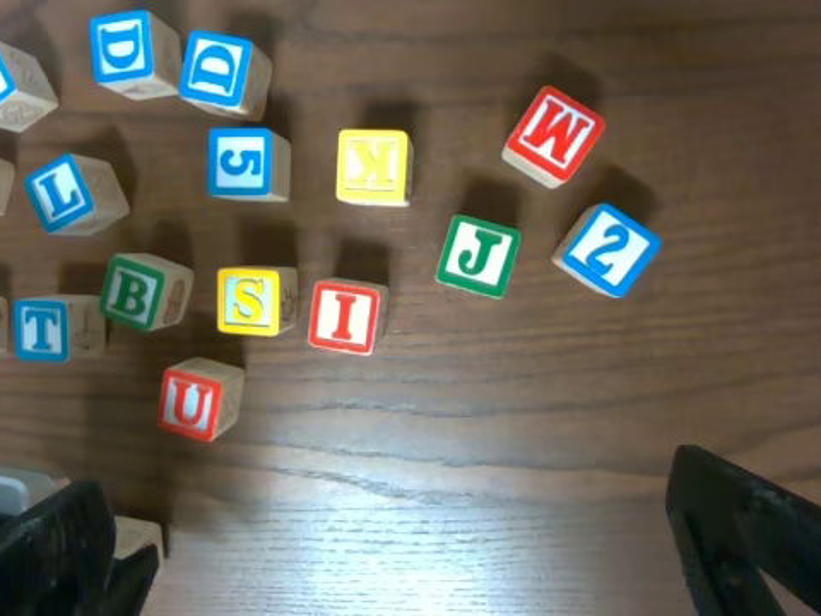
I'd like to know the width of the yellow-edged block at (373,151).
1.3 in
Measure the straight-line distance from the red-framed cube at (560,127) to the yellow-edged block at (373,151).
3.1 in
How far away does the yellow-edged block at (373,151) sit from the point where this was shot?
9.4 in
